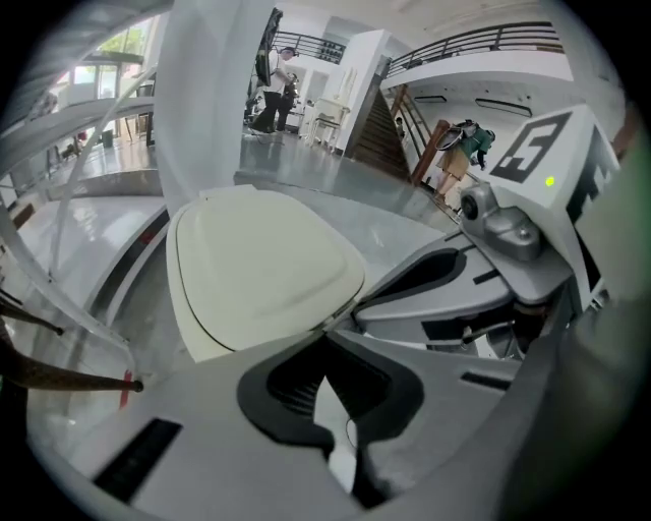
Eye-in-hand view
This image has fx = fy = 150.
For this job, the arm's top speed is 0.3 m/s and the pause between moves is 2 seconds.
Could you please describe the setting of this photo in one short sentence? It is a bright indoor space with white walls and a railed upper level.
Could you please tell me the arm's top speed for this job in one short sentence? The arm's top speed for this job is 0.3 m/s.
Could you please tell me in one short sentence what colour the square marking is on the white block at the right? The square marking on the white block is black.
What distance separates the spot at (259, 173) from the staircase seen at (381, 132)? It comes to 3243 mm.
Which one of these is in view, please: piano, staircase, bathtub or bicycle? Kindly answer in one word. Staircase
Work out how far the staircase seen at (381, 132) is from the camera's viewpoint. The staircase seen at (381, 132) sits about 2498 mm away.
